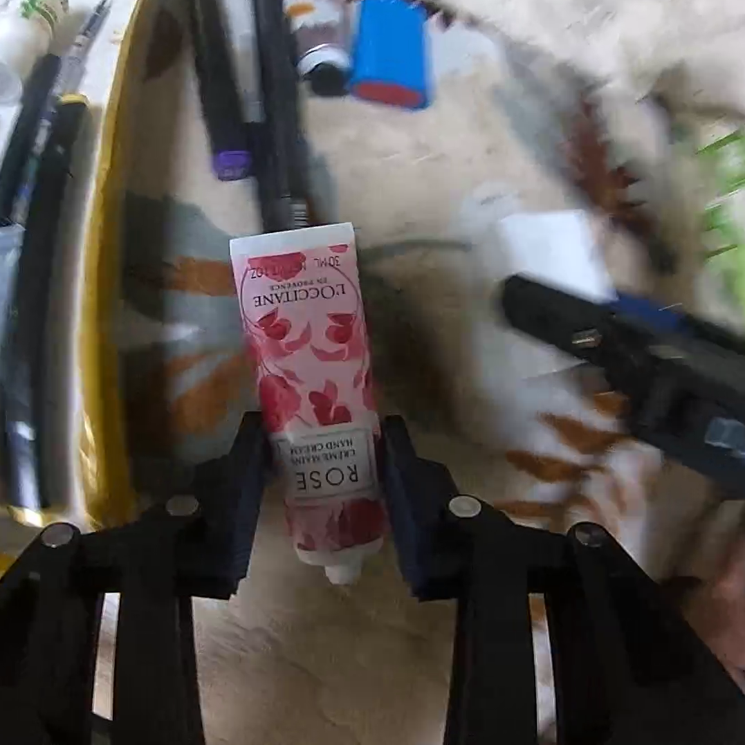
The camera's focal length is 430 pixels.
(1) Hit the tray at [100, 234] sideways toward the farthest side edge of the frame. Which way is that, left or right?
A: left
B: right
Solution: B
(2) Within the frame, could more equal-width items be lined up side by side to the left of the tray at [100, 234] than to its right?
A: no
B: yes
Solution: A
